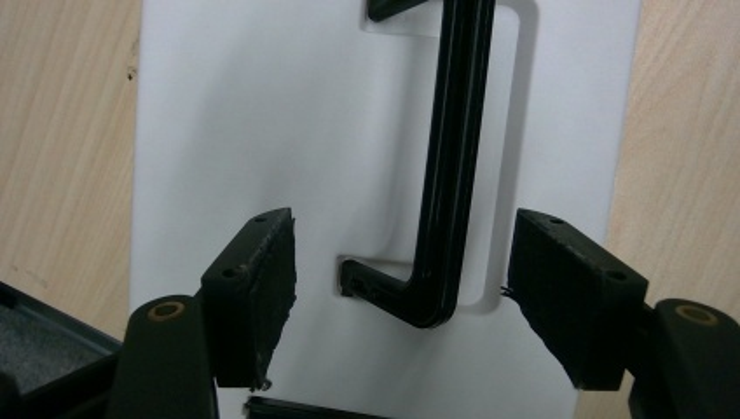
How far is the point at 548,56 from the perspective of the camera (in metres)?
0.133

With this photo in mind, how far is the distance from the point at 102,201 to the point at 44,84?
0.061 meters

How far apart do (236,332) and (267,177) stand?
0.079 metres

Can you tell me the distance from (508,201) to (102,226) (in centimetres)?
18.6

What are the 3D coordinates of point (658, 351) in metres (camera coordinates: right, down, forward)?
(0.048, 0.023, 0.062)

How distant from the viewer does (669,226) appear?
15.8cm

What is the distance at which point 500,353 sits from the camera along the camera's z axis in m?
0.142

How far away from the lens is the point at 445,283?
0.108 m

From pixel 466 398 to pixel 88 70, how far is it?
21.9cm

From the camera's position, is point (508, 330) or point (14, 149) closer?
point (508, 330)

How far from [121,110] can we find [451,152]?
6.20 inches

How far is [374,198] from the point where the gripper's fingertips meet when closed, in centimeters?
2.9

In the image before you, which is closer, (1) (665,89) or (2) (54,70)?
(1) (665,89)

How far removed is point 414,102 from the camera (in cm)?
13.5

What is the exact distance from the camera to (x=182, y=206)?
0.145 meters

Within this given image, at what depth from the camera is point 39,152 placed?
0.181 metres

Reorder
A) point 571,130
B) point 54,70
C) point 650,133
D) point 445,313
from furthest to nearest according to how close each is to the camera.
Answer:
point 54,70 → point 650,133 → point 571,130 → point 445,313

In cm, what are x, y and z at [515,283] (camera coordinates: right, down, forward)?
(3.9, 2.0, 10.2)

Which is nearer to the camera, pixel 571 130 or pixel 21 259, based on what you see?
pixel 571 130

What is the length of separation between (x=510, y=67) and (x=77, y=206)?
0.667 ft

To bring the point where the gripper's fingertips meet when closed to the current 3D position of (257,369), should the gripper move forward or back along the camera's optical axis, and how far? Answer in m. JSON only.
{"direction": "back", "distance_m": 0.040}

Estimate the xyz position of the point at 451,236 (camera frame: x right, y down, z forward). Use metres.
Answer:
(0.023, 0.008, 0.107)

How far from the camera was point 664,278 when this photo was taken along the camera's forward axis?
16.0 centimetres

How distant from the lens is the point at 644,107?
153 mm

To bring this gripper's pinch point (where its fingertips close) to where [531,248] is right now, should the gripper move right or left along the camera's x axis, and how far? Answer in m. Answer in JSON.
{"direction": "right", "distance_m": 0.030}

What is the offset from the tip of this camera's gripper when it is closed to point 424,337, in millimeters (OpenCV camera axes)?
(11, 41, 29)

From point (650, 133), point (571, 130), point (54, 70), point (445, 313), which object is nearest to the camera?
point (445, 313)
